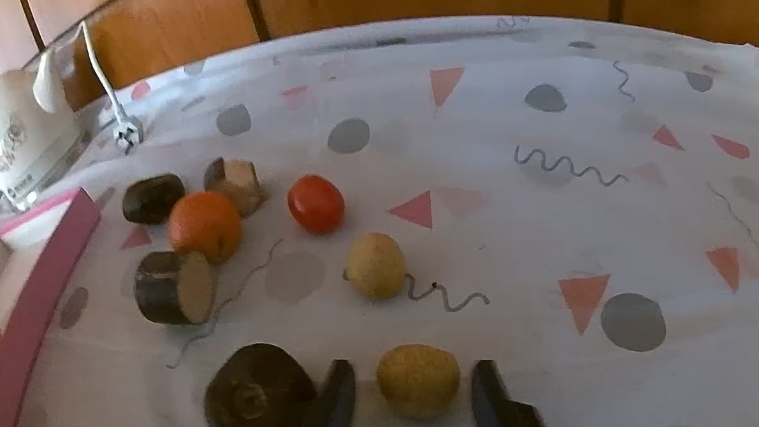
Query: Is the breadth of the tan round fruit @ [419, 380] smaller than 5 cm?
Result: yes
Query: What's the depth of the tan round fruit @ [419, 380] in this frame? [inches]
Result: approximately 4.7 in
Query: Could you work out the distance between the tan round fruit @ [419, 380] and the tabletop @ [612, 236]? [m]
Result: approximately 0.120 m
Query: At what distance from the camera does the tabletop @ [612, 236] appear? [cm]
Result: approximately 17.3 cm
